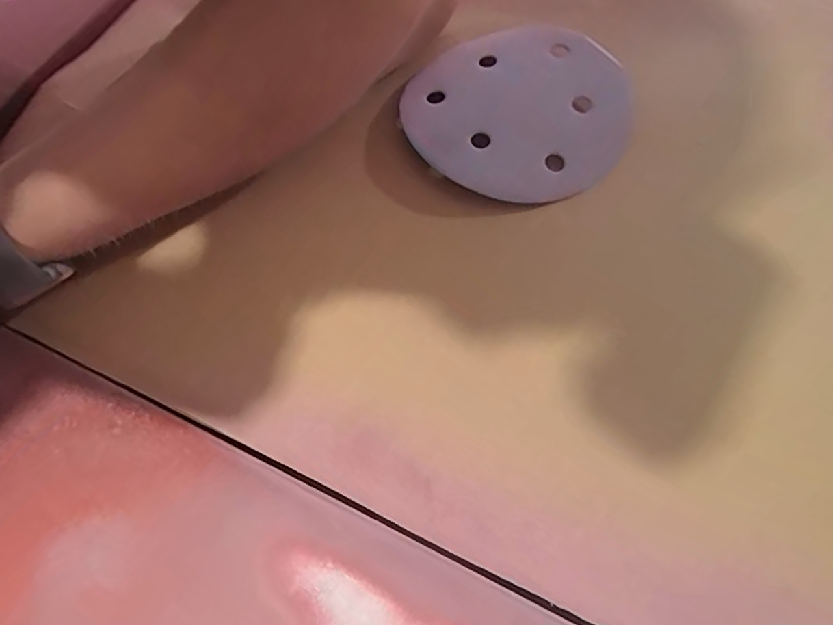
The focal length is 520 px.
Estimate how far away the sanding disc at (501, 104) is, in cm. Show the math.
Edge pixels: (399, 117), (631, 117)
Actual size ≈ 12.1 cm
Size in pixels = 631 − 399 = 232 px
Distance from the camera = focal length × actual size / size in pixels = 520 × 12.1 / 232 = 27.1 cm
